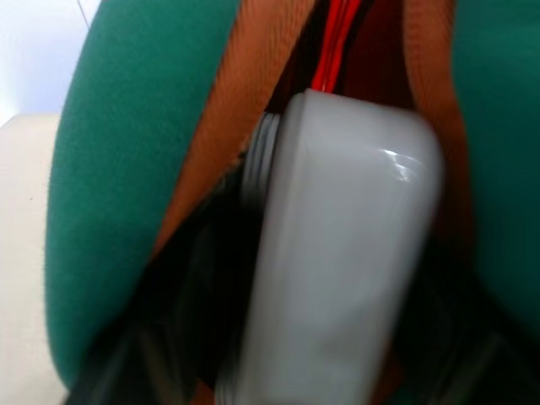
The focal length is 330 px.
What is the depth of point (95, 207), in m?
0.055
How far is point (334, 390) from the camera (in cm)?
6.4
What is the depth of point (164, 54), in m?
0.053
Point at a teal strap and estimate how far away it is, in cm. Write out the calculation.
Pixel: (148, 63)
Edge pixels: (54, 157), (169, 198)
Apparent size = √((169 - 54)² + (198 - 157)²) = 122 px
Physical size ≈ 2.0 cm
Depth = focal length × physical size / apparent size = 330 × 2.0 / 122 = 5.4 cm
